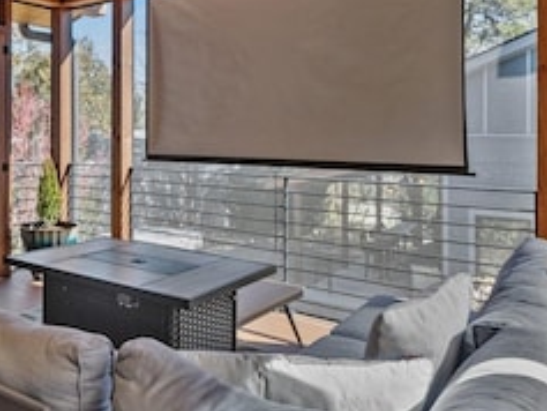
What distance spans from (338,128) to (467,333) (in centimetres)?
217

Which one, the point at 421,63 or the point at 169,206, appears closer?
the point at 421,63

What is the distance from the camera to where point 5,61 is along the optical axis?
16.3ft

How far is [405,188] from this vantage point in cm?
450

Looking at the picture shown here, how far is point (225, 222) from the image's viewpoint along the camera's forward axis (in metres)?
5.24

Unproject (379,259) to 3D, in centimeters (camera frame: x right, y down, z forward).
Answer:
(65, 33, 468)

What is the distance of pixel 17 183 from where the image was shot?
5331mm

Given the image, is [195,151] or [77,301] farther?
[195,151]

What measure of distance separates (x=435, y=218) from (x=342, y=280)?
818 mm

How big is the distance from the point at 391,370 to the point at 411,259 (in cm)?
301

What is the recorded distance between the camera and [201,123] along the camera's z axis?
4.68m

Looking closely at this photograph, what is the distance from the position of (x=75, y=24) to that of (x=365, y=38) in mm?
2826

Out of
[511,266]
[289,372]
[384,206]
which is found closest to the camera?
[289,372]

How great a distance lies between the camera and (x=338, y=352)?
2702mm

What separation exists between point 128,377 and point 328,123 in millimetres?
3013

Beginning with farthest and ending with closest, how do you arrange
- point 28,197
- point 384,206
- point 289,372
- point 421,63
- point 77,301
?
point 28,197, point 384,206, point 421,63, point 77,301, point 289,372

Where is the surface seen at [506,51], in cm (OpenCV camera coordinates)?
(128, -91, 397)

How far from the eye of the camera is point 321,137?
421 centimetres

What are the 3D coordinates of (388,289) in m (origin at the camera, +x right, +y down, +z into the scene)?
(0.73, 0.54, 4.82)

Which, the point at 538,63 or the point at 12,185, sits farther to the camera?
the point at 12,185

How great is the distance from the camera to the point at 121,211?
17.2ft

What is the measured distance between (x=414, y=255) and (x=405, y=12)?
1.57m

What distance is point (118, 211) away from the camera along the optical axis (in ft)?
17.2
